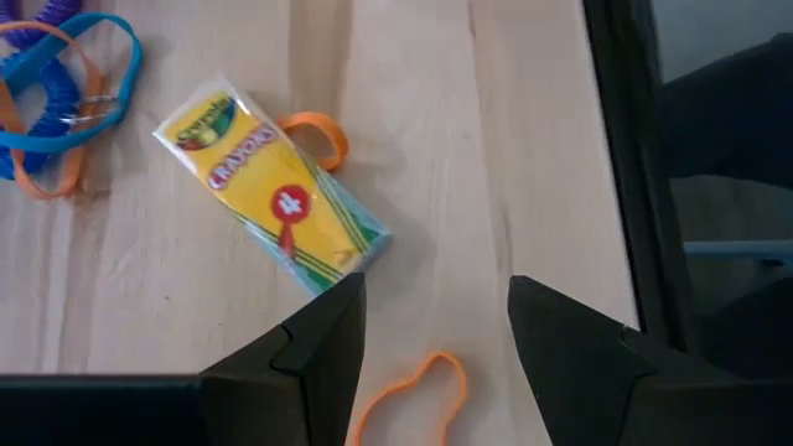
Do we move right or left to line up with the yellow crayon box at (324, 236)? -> Left
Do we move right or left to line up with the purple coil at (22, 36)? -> Left
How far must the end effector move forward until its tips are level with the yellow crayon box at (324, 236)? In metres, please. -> Approx. 0.042 m
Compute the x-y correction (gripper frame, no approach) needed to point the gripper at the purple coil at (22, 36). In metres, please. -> 0.178 m to the left, 0.074 m up
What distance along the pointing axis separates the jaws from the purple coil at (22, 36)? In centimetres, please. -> Approx. 9.8 cm
